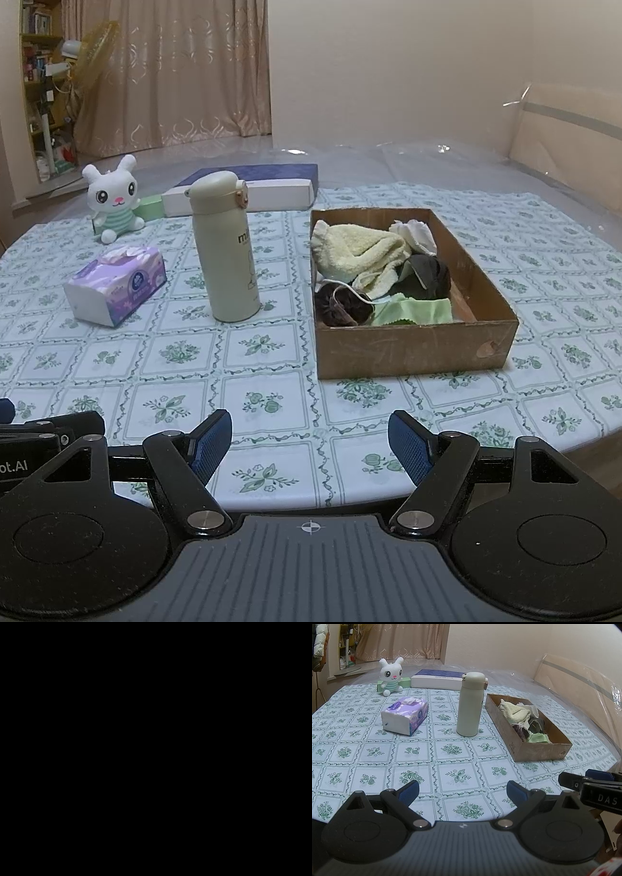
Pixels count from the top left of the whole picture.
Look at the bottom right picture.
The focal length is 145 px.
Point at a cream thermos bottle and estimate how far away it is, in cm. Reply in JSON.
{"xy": [470, 704], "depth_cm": 37.4}
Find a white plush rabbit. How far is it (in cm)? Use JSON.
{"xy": [391, 675], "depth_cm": 54.9}
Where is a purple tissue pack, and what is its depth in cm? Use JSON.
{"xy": [406, 716], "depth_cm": 35.7}
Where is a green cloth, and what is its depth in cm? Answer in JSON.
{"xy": [538, 738], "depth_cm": 37.3}
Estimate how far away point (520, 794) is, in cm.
9.9
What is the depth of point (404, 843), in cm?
4.4
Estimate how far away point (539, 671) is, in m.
1.573
